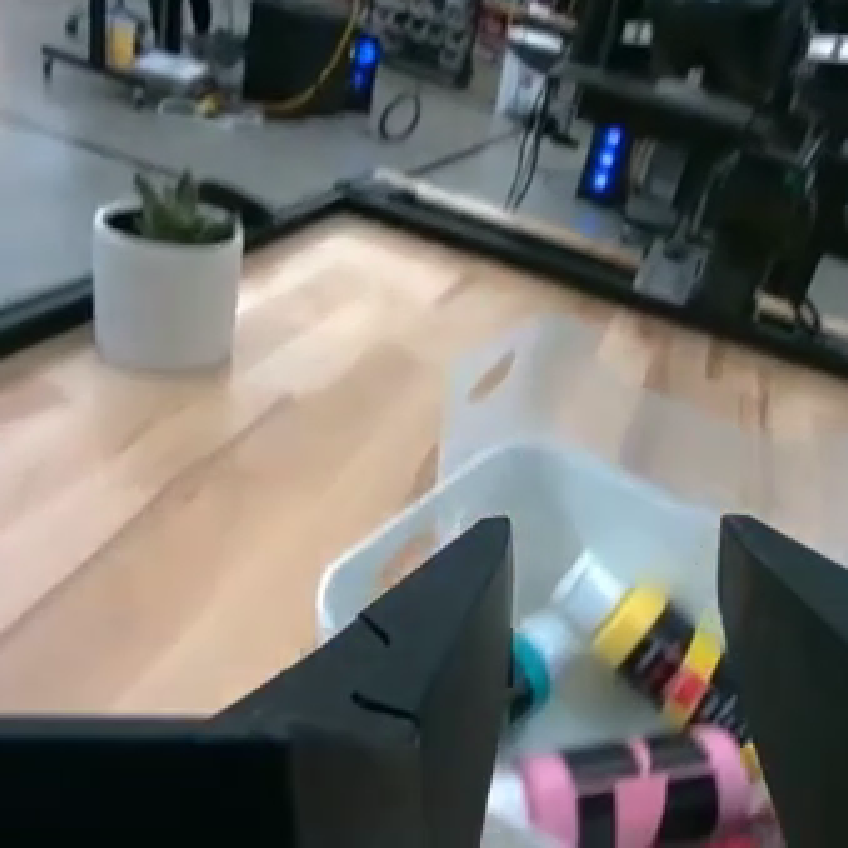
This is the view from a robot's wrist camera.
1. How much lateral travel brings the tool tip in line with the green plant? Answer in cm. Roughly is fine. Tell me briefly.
Probably 21cm left.
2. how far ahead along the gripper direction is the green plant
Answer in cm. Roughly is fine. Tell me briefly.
Approx. 34cm.
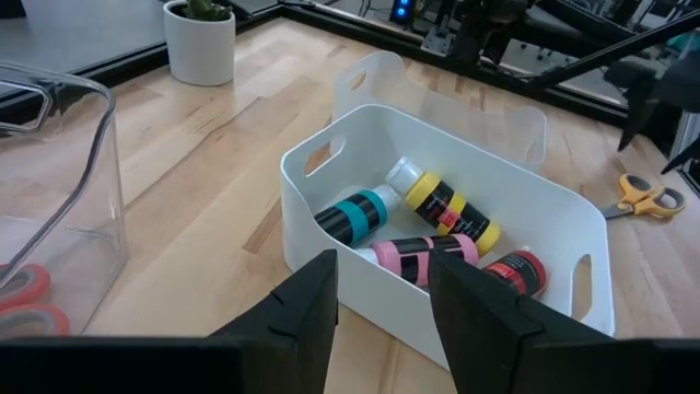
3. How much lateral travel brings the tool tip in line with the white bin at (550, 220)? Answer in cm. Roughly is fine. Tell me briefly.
Probably 14cm right.
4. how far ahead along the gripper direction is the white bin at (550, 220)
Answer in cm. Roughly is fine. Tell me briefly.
Approx. 15cm.
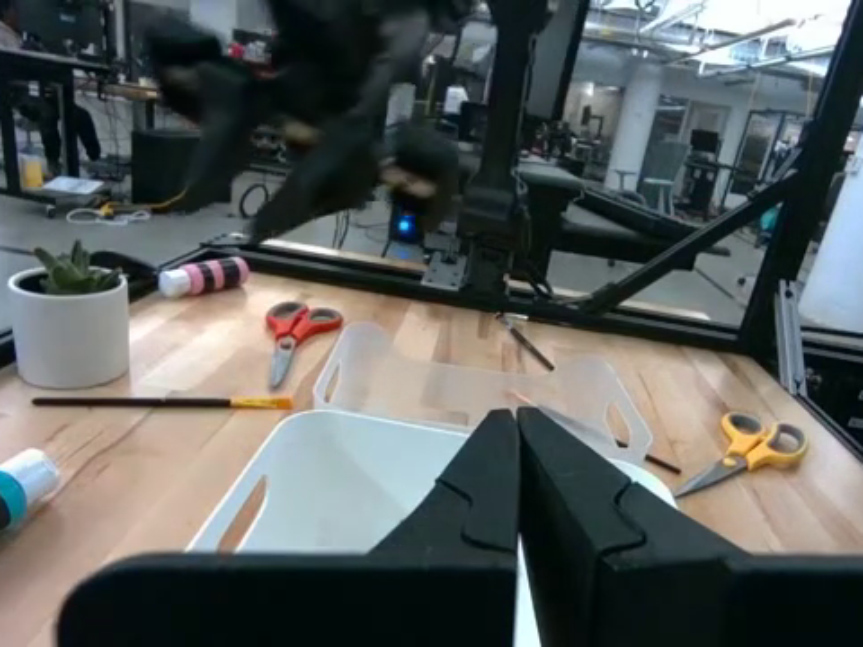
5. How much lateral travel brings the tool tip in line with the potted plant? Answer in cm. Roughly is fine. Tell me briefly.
Probably 29cm left.
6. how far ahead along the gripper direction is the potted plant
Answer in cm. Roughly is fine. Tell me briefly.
Approx. 29cm.
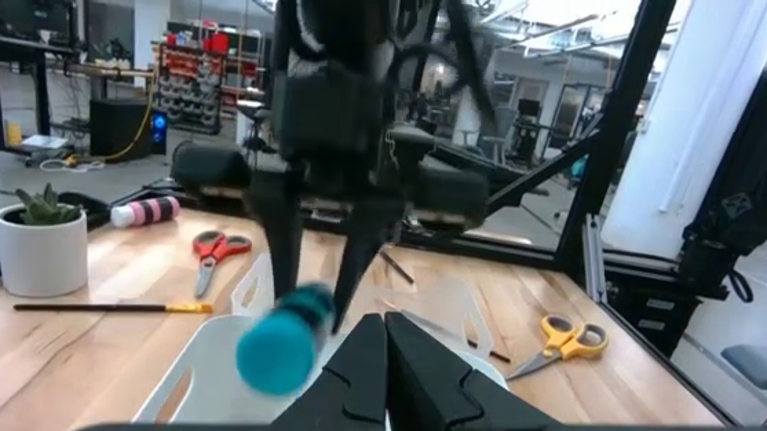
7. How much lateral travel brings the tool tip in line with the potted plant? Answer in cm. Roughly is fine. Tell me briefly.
Probably 30cm left.
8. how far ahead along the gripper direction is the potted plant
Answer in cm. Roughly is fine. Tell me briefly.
Approx. 31cm.
